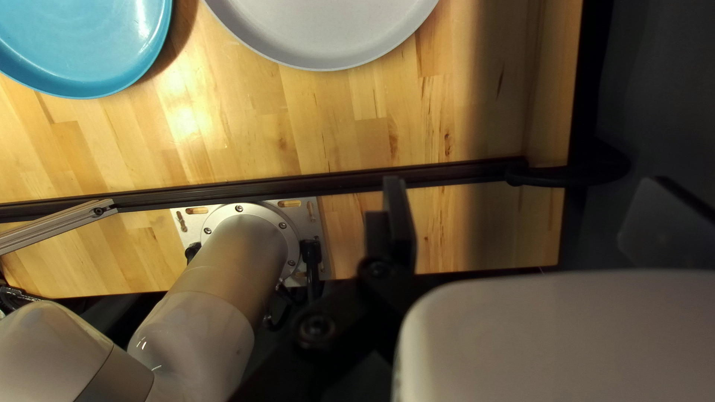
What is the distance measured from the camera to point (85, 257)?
546mm

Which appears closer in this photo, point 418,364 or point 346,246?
point 418,364

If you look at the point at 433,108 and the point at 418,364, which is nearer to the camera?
the point at 418,364

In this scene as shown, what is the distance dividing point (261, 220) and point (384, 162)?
160 mm

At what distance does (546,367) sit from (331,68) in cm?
36.0

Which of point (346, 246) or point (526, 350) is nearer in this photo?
point (526, 350)

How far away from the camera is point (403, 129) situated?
42.9 cm

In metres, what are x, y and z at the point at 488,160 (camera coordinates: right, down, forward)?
(0.150, -0.042, 0.437)

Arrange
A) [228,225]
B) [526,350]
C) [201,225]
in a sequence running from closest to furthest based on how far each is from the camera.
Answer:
[526,350] < [228,225] < [201,225]

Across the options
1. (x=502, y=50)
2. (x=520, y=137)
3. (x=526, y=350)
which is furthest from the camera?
(x=520, y=137)

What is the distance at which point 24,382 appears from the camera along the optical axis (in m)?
0.21

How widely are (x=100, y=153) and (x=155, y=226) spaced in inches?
4.31

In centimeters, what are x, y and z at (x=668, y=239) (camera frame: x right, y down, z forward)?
(10.1, 1.3, 12.6)

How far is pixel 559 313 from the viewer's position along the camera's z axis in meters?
0.07

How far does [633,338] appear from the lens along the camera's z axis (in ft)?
0.21

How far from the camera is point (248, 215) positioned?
46.9 cm

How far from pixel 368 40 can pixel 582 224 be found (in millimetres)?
380

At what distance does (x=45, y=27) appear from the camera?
40.7 cm

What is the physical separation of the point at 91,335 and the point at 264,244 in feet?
0.67

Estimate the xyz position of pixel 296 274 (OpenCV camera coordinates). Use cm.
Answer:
(-7.5, 10.0, 52.1)

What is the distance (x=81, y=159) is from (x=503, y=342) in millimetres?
546

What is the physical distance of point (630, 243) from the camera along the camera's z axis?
0.472 feet

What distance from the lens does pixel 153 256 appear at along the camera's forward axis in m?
0.54
